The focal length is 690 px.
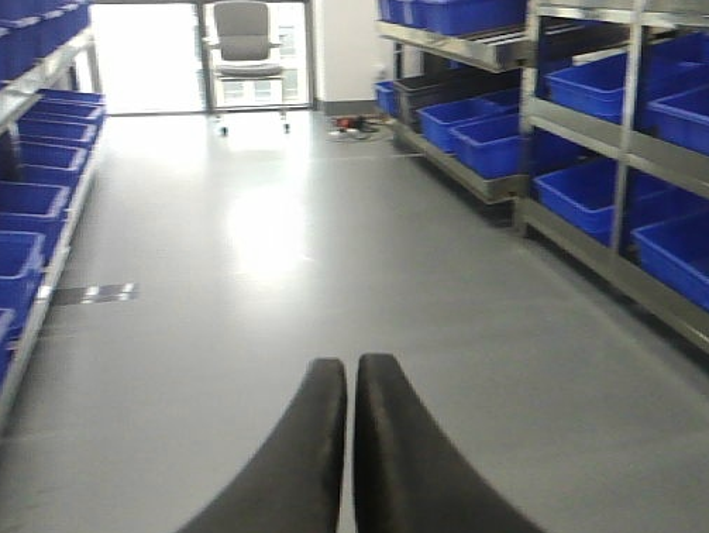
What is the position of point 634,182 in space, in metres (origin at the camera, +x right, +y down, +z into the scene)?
(0.856, -0.257, 2.119)

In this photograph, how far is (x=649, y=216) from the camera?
2210 mm

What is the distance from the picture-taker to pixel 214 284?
8.140 feet

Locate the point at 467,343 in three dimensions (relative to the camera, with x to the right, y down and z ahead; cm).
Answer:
(32.7, 22.2, 202.9)

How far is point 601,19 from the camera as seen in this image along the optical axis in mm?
2130

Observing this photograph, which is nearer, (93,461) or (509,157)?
(93,461)

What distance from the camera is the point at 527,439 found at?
164.5 centimetres

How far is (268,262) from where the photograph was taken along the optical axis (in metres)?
2.66

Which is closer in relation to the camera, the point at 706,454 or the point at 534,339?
the point at 706,454

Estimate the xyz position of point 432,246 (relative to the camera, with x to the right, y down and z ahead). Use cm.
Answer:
(30.3, -8.0, 270.8)

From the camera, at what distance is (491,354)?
1995 millimetres

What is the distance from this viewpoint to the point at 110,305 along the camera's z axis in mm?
2316

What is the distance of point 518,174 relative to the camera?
286.8 cm

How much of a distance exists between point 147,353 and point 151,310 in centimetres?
28.7

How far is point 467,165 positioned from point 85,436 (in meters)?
1.97

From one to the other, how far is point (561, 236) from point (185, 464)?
157.8 centimetres

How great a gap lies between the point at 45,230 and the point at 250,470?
2.13 m

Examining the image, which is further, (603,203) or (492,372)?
(603,203)

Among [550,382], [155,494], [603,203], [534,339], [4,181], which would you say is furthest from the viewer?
[603,203]

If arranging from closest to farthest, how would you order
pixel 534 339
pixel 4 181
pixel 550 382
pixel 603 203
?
pixel 550 382 < pixel 534 339 < pixel 4 181 < pixel 603 203

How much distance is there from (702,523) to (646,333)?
782mm

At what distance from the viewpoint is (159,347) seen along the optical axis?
208.2cm

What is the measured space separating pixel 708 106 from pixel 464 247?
1062mm
